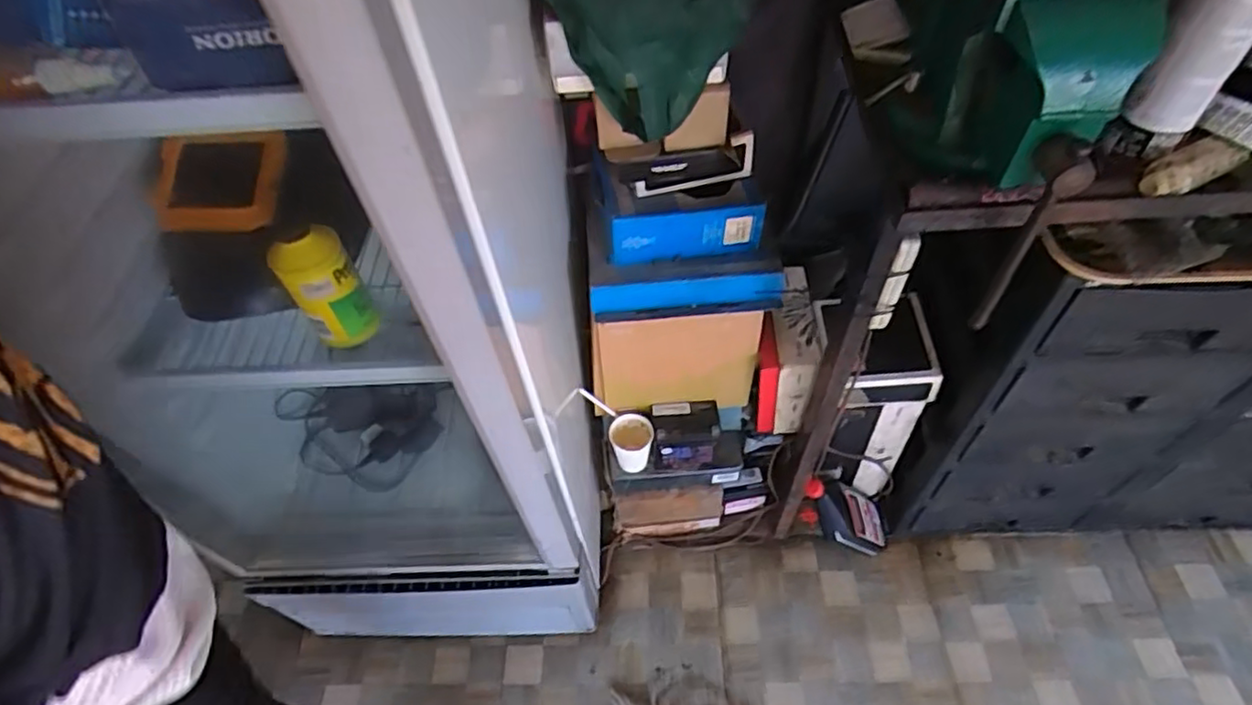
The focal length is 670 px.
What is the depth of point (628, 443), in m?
1.07
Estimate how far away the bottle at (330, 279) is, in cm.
71.3
